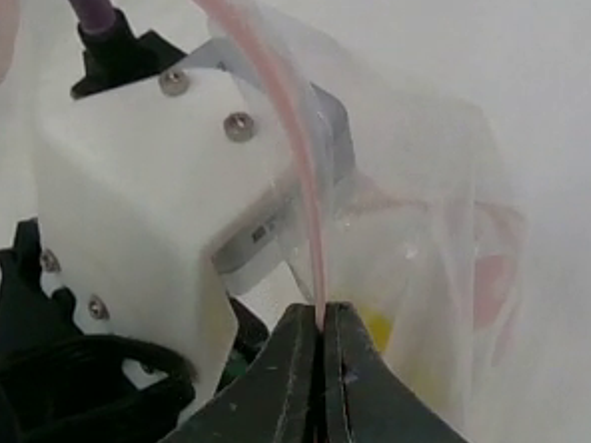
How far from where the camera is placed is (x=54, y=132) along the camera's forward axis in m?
0.157

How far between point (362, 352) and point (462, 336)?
0.907 ft

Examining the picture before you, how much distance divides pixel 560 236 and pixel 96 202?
292 millimetres

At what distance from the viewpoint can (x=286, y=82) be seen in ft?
0.510

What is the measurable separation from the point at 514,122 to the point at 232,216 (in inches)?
11.98

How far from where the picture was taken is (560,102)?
1.362 feet

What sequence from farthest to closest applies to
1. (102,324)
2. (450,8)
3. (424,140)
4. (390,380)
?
1. (450,8)
2. (424,140)
3. (102,324)
4. (390,380)

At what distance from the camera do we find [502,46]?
1.426ft

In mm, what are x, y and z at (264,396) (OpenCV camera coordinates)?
(-4, 22, 99)

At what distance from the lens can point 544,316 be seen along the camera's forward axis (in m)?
0.380

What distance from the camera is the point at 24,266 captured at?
199 mm

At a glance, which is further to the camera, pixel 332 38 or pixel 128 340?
pixel 332 38

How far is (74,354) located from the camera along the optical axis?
178mm

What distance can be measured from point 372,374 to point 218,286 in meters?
0.055

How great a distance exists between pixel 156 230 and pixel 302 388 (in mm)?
57

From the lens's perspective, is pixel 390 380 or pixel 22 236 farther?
pixel 22 236

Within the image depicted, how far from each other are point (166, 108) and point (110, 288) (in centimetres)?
4.2

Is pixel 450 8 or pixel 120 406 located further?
pixel 450 8

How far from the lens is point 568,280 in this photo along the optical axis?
0.383m

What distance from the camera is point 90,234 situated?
0.539 ft

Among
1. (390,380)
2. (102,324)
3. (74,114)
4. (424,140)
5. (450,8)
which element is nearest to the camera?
(390,380)

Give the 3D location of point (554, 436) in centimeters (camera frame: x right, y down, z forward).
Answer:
(12.2, 10.1, 36.1)

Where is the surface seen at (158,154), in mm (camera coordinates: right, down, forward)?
(-26, -13, 151)
